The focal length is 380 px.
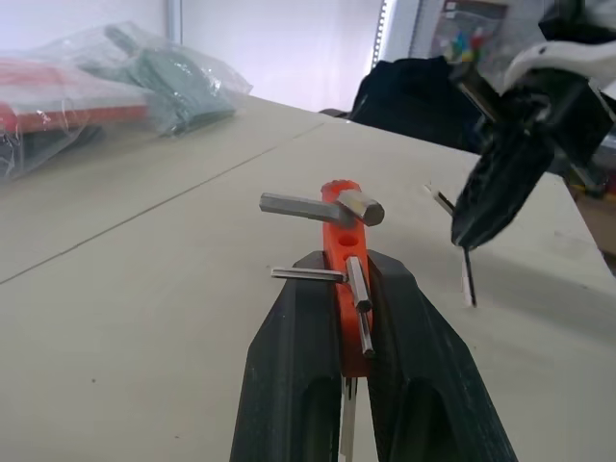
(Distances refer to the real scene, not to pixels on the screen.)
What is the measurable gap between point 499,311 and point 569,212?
286mm

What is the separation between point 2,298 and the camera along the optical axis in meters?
0.20

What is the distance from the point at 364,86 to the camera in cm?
119.6

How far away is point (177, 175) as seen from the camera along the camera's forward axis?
1.217 feet

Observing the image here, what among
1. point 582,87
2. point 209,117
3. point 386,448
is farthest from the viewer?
point 209,117

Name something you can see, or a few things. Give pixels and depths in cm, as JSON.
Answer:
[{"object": "holder", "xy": [338, 228], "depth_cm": 8.7}]

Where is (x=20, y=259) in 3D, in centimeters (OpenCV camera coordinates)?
(-17.8, 1.7, 23.2)

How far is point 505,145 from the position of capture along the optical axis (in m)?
0.21

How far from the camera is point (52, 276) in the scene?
0.732 ft

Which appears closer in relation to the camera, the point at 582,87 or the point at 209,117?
the point at 582,87

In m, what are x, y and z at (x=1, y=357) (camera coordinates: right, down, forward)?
(-0.140, 0.057, 0.171)

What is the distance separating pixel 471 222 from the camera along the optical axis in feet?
0.72

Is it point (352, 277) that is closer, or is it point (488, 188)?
point (352, 277)

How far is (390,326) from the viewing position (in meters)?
0.07

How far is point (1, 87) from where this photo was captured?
300 mm

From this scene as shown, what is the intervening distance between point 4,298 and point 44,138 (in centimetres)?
15.7

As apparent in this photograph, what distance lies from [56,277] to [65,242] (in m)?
0.04

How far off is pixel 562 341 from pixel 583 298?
76 mm
